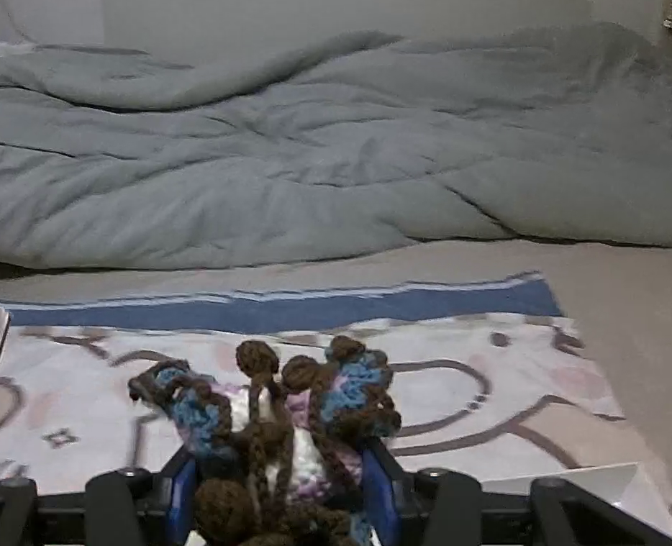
Of the surface at (x=550, y=335) and the crocheted butterfly at pixel (x=276, y=437), the one nearer the lens is the crocheted butterfly at pixel (x=276, y=437).
In the depth comparison of the surface at (x=0, y=207) and the surface at (x=249, y=137), the closer one is the surface at (x=0, y=207).
The nearer to the camera, of the surface at (x=68, y=511) and the surface at (x=651, y=45), is the surface at (x=68, y=511).
The surface at (x=537, y=136) sits 858 millimeters from the camera.
The surface at (x=279, y=524) has a depth from the camera of 113 millimeters.
